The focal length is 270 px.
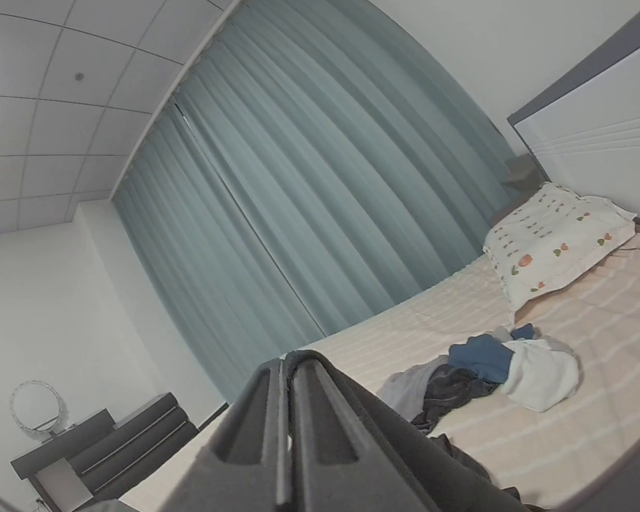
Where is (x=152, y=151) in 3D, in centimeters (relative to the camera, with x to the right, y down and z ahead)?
(-168.1, -103.1, 225.9)

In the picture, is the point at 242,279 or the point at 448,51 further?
the point at 242,279

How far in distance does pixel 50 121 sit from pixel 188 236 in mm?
1594

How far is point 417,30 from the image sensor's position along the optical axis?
114.5 centimetres

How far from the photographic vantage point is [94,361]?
2.129m

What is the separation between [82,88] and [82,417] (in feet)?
9.707

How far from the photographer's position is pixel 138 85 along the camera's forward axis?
5.490 ft

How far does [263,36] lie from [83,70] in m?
1.407

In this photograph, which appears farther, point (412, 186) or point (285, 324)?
point (285, 324)

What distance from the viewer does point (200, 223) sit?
2225 millimetres

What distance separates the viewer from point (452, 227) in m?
1.548

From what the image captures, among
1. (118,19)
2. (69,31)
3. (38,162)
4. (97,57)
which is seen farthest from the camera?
(38,162)

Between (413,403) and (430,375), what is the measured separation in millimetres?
75

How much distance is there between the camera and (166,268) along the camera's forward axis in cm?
255.8

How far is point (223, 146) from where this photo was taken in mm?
1941

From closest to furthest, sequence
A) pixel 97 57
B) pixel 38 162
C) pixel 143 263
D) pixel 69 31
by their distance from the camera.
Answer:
pixel 69 31 → pixel 97 57 → pixel 38 162 → pixel 143 263

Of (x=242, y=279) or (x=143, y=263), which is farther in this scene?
(x=143, y=263)

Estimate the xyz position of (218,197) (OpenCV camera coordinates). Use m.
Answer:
(-0.833, -0.479, 2.080)

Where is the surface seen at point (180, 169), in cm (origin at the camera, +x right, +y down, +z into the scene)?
(-127.0, -77.9, 217.2)

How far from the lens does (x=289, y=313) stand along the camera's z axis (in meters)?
2.109

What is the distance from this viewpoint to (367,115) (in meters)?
1.535

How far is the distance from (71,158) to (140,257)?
1.356 meters

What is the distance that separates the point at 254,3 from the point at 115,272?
9.675 ft
